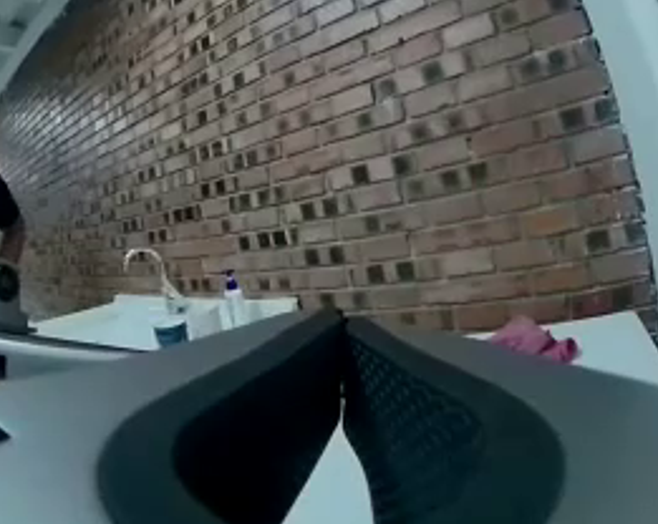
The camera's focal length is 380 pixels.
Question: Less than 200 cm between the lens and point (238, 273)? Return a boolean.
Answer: True

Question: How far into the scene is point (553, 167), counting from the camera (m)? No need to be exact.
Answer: 0.68 m.

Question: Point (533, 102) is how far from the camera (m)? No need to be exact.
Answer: 0.66 m.

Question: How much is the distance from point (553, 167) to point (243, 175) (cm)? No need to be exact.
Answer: 85 cm.

